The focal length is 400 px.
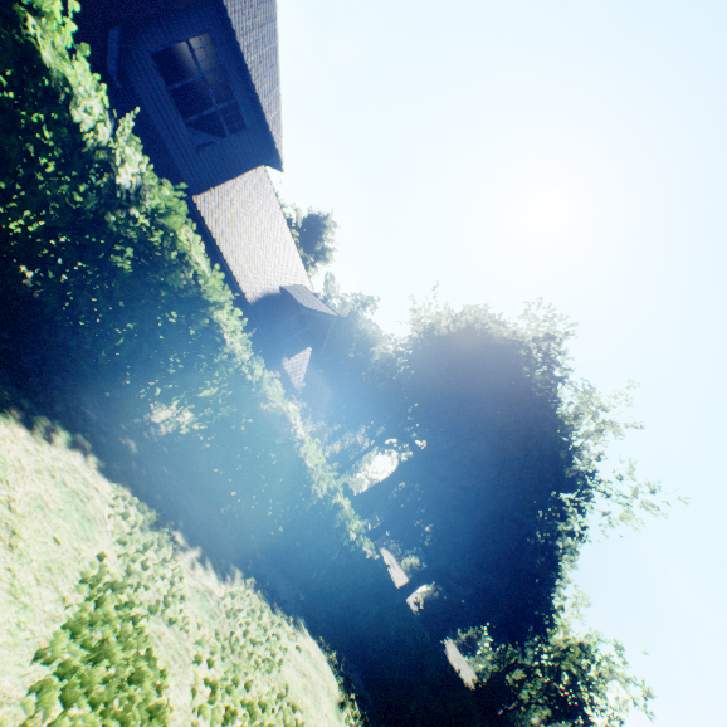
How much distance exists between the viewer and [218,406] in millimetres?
6876

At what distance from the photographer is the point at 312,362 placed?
69.3m

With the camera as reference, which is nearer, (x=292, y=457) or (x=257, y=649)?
(x=257, y=649)

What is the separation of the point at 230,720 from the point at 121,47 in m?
14.6

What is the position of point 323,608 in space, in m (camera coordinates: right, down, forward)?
(-1.26, 7.66, 12.71)

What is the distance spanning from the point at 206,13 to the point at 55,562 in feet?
48.7

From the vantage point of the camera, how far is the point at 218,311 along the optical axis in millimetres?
6167

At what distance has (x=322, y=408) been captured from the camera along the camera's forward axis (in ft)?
240

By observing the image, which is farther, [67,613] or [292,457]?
[292,457]

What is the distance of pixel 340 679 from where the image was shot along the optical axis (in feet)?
30.2

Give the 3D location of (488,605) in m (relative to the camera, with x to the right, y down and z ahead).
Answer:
(15.19, 29.49, 50.10)

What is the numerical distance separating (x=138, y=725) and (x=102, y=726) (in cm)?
61

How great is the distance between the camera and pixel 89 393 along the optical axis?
5473mm

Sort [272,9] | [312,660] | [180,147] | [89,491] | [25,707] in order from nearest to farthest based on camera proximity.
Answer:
1. [25,707]
2. [89,491]
3. [312,660]
4. [180,147]
5. [272,9]

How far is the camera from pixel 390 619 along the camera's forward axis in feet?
46.8

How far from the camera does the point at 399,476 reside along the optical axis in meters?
46.5

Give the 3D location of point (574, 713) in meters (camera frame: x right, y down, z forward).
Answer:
(26.88, 44.80, 53.17)

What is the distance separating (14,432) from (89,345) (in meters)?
1.97

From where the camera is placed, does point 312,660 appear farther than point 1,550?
Yes

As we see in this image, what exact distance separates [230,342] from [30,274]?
10.4ft

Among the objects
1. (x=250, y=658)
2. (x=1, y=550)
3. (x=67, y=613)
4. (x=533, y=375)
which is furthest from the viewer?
(x=533, y=375)

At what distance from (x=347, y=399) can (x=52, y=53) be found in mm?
50519

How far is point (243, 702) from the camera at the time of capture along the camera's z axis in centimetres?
478
